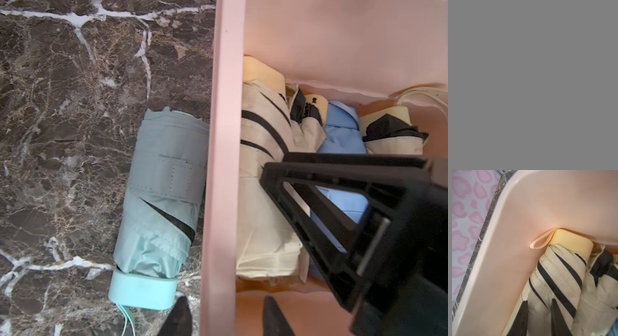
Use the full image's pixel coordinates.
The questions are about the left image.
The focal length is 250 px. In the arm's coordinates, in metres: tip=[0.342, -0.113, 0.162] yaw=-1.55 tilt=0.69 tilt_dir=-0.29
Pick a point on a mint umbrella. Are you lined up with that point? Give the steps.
Mint umbrella: at (161, 195)
Spot straight below the gripper: (226, 308)
Gap right in the image ≈ -0.027 m
Gap up in the image ≈ 0.051 m
Image right, in the arm's axes = (cos(yaw), sin(yaw)) = (cos(-1.55), sin(-1.55)) = (0.021, -1.000)
Image up, in the arm's axes = (-sin(yaw), cos(yaw)) = (1.000, 0.021)
Move = gap right * image right + gap up * image up = -0.027 * (0.021, -1.000) + 0.051 * (1.000, 0.021) = (0.050, 0.028) m
Goal = tip + move = (0.342, -0.113) + (0.050, 0.028) = (0.392, -0.085) m
Length of the move = sqrt(0.050^2 + 0.028^2) = 0.057 m
Lined up (within 0.02 m)? 0.057 >= 0.02, so no
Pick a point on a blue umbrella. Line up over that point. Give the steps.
Blue umbrella: at (340, 134)
Spot straight below the gripper: (226, 308)
Gap right in the image ≈ 0.138 m
Gap up in the image ≈ 0.107 m
Image right, in the arm's axes = (cos(yaw), sin(yaw)) = (cos(-1.55), sin(-1.55)) = (0.021, -1.000)
Image up, in the arm's axes = (-sin(yaw), cos(yaw)) = (1.000, 0.021)
Move = gap right * image right + gap up * image up = 0.138 * (0.021, -1.000) + 0.107 * (1.000, 0.021) = (0.110, -0.136) m
Goal = tip + move = (0.342, -0.113) + (0.110, -0.136) = (0.452, -0.249) m
Length of the move = sqrt(0.110^2 + (-0.136)^2) = 0.175 m
Lined up before moving (within 0.02 m)? 0.175 >= 0.02, so no
